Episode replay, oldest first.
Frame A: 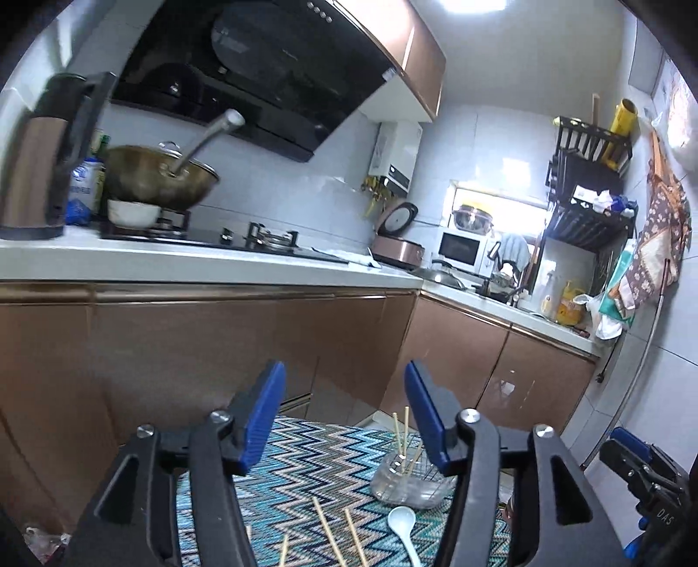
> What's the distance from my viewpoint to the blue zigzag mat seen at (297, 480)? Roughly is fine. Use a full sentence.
Measured from the camera, the blue zigzag mat seen at (297, 480) is 0.39 meters away.
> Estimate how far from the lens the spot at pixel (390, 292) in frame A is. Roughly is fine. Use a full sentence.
Looking through the camera, the spot at pixel (390, 292) in frame A is about 0.97 meters away.
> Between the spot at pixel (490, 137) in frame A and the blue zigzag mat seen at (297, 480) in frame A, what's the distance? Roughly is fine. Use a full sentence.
The Euclidean distance from the spot at pixel (490, 137) in frame A to the blue zigzag mat seen at (297, 480) in frame A measures 2.08 meters.
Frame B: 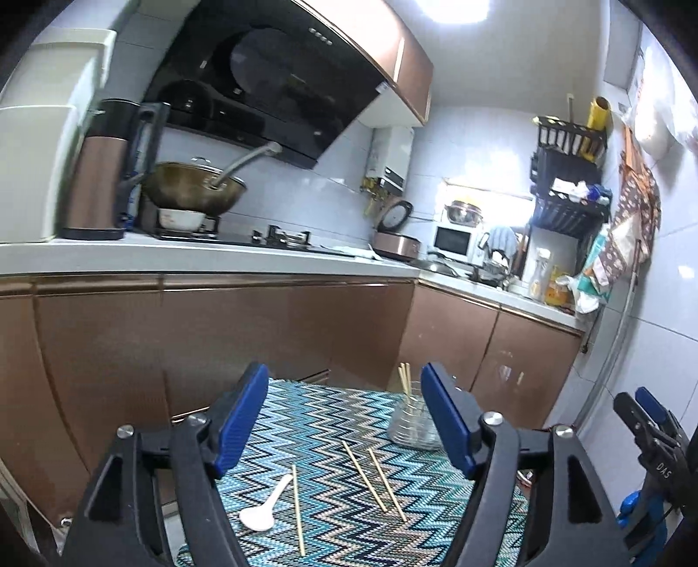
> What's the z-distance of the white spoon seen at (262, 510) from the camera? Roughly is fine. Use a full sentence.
The white spoon seen at (262, 510) is at a depth of 0.29 meters.
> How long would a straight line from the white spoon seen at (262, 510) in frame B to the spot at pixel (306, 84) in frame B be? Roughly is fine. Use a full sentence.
Taking depth into account, the white spoon seen at (262, 510) in frame B and the spot at pixel (306, 84) in frame B are 1.21 meters apart.
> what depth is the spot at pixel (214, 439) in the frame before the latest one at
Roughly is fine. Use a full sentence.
The depth of the spot at pixel (214, 439) in the frame before the latest one is 0.07 meters.
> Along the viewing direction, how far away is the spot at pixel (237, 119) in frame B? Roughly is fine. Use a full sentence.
Along the camera's viewing axis, the spot at pixel (237, 119) in frame B is 0.80 meters out.
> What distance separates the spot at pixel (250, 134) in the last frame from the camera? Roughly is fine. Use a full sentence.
The image puts the spot at pixel (250, 134) in the last frame at a depth of 0.90 meters.
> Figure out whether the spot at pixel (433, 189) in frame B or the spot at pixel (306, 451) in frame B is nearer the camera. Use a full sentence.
The nearer to the camera, of the spot at pixel (306, 451) in frame B and the spot at pixel (433, 189) in frame B, is the spot at pixel (306, 451) in frame B.
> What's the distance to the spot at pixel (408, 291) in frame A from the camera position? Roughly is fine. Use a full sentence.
The image puts the spot at pixel (408, 291) in frame A at a depth of 1.11 meters.
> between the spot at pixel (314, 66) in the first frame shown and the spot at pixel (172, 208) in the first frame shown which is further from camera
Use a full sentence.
Of the two, the spot at pixel (314, 66) in the first frame shown and the spot at pixel (172, 208) in the first frame shown, the farther is the spot at pixel (314, 66) in the first frame shown.
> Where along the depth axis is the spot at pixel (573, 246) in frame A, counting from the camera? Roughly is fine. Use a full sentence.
The spot at pixel (573, 246) in frame A appears at a camera distance of 1.16 meters.
